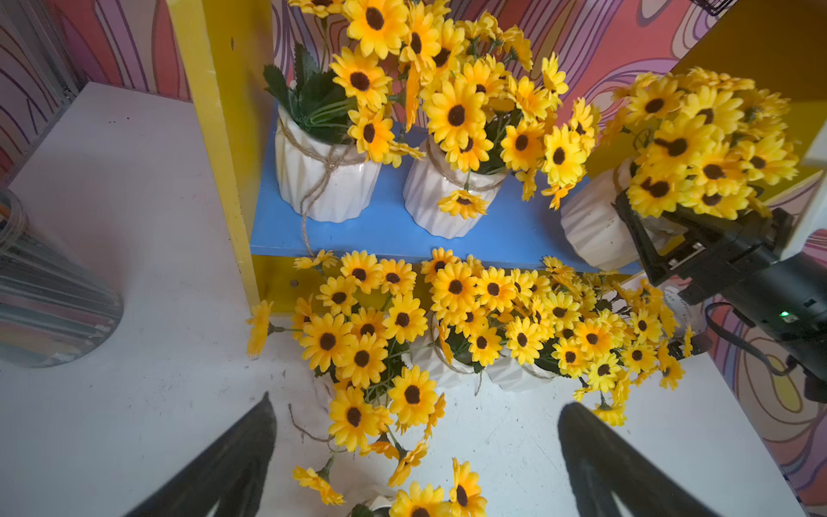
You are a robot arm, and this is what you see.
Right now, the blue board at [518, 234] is 296 millimetres from the gripper tips.
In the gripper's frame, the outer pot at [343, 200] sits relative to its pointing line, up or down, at 15 millimetres up.
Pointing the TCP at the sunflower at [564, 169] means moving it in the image up.
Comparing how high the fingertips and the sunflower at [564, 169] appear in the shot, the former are lower.
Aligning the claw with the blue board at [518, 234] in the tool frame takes 126 millimetres right and 50 millimetres down.
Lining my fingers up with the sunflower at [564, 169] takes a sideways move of 102 millimetres right.
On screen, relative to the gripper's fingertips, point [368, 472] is lower.
